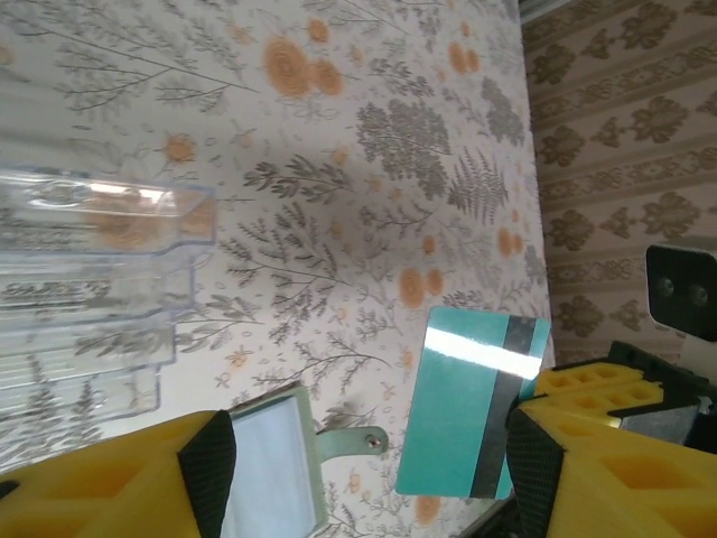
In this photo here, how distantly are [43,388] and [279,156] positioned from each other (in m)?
0.20

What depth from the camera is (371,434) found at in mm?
333

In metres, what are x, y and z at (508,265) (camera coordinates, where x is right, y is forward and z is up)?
(0.193, 0.578, 0.006)

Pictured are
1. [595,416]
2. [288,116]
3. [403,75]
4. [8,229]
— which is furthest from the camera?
[403,75]

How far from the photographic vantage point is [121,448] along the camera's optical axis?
73 millimetres

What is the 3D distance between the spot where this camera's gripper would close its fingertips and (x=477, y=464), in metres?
0.12

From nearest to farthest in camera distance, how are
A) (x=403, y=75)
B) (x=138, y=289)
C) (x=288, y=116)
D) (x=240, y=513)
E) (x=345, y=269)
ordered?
1. (x=138, y=289)
2. (x=240, y=513)
3. (x=288, y=116)
4. (x=345, y=269)
5. (x=403, y=75)

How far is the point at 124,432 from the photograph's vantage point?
230 millimetres

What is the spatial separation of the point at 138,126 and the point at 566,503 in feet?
0.89

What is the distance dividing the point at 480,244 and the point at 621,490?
48.5 centimetres

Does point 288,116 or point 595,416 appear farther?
point 288,116

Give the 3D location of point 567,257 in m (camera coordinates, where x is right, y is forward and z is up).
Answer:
(0.338, 0.717, 0.021)

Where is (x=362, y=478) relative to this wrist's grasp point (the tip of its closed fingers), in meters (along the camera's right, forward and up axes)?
(-0.002, 0.258, -0.134)

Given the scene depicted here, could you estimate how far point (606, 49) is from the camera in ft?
2.21

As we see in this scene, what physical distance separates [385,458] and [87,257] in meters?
0.28

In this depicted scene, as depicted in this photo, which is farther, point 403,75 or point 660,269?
point 403,75

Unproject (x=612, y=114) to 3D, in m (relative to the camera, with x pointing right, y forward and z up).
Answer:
(0.386, 0.667, 0.239)

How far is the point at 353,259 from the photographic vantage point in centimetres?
36.8

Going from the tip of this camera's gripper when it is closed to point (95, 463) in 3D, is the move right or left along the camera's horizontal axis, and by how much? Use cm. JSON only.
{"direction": "left", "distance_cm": 4.5}

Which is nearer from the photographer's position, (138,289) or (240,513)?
(138,289)

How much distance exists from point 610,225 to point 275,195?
57.2 cm

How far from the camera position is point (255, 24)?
1.036 ft

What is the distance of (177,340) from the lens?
255 millimetres

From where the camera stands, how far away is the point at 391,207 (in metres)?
0.41

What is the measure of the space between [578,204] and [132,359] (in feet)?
2.25

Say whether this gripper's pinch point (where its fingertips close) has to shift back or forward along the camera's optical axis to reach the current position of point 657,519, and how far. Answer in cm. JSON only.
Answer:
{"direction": "back", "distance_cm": 3.9}

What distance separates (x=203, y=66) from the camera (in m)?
0.28
